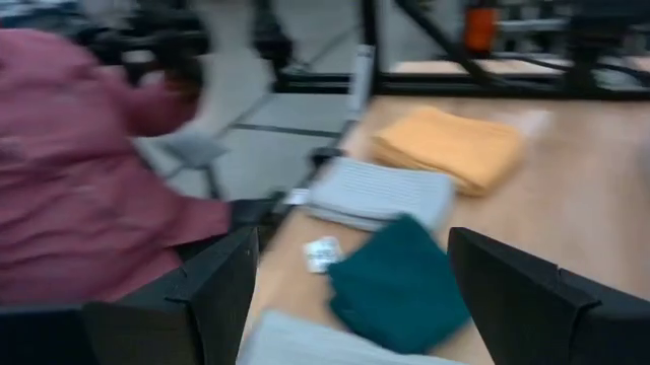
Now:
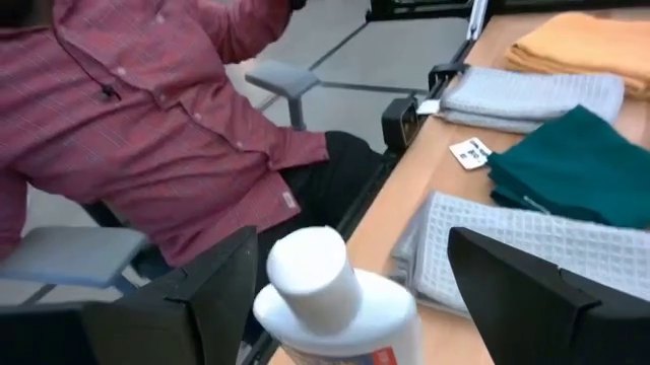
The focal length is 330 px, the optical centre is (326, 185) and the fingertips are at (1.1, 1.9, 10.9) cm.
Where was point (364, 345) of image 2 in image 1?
out of view
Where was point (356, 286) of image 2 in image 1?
out of view
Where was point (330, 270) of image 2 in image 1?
out of view
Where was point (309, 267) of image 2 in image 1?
out of view
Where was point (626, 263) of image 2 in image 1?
out of view
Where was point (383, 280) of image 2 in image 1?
out of view
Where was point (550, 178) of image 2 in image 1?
[373, 293]
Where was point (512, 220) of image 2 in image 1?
[326, 344]
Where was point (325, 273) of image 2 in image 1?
out of view
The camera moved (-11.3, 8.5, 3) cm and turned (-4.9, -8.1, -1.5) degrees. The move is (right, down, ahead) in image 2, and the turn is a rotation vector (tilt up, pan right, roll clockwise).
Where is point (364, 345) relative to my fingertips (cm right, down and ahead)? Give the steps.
Same point in image 1: out of view, so can't triangulate
Estimated depth ≈ 11.2 cm
Right of the camera = (x − centre x) × depth ÷ focal length = (364 − 326) × 11.2 ÷ 330 = 1.3 cm
Down from the camera = (y − centre y) × depth ÷ focal length = (345 − 185) × 11.2 ÷ 330 = 5.4 cm
From the fingertips = (right, down, depth) − fingertips = (1.3, 5.4, 11.2) − (1.1, 1.9, 10.9) = (0.2, 3.5, 0.3) cm
Would the fingertips close on that exact spot? no
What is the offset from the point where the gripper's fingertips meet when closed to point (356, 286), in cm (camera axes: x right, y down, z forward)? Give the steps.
Same point in image 1: out of view, so can't triangulate
Estimated depth ≈ 11.1 cm
Right of the camera = (x − centre x) × depth ÷ focal length = (356 − 326) × 11.1 ÷ 330 = 1.0 cm
Down from the camera = (y − centre y) × depth ÷ focal length = (286 − 185) × 11.1 ÷ 330 = 3.4 cm
From the fingertips = (right, down, depth) − fingertips = (1.0, 3.4, 11.1) − (1.1, 1.9, 10.9) = (-0.1, 1.5, 0.2) cm
Would the fingertips close on that exact spot? maybe
